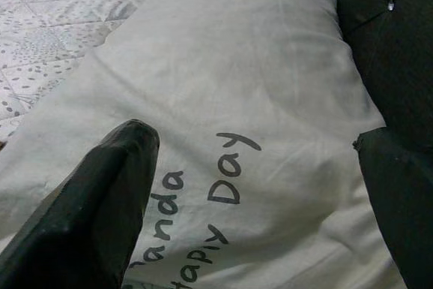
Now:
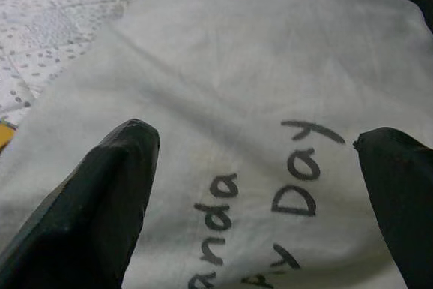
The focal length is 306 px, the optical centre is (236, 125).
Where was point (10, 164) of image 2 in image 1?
[6, 161]
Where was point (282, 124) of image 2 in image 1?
[216, 135]
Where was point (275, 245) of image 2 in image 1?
[209, 225]
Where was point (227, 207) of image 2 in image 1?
[175, 196]
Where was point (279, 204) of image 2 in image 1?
[213, 194]
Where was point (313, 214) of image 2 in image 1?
[238, 202]
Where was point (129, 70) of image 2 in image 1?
[105, 90]
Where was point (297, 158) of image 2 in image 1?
[224, 160]
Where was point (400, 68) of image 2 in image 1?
[315, 95]
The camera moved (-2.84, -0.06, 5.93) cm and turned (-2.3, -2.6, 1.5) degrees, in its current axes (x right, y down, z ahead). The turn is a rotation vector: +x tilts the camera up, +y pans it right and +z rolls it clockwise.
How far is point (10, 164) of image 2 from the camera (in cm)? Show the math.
In image 1: (6, 161)
Lens distortion: small
Corrected for the turn = (6, 161) rotated by (2.3, 2.6, -1.5) degrees = (29, 153)
Disparity in x = 29 − 10 = 19 px
Pixels from centre = 29 − 236 = -207 px
Depth = (focal length × move right − pixels from centre × move ahead) ÷ disparity = (306 × (-2.84) − (-207) × 5.93) ÷ 19 = (-869.04 − (-1227.51)) ÷ 19 = 358.47 ÷ 19 = 18.9 cm
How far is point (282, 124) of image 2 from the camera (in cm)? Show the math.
In image 1: (216, 135)
Lens distortion: small
Corrected for the turn = (216, 135) rotated by (2.3, 2.6, -1.5) degrees = (230, 123)
Disparity in x = 230 − 282 = -52 px
Pixels from centre = 230 − 236 = -6 px
Depth = (focal length × move right − pixels from centre × move ahead) ÷ disparity = (306 × (-2.84) − (-6) × 5.93) ÷ (-52) = (-869.04 − (-35.58)) ÷ (-52) = -833.46 ÷ (-52) = 16.0 cm
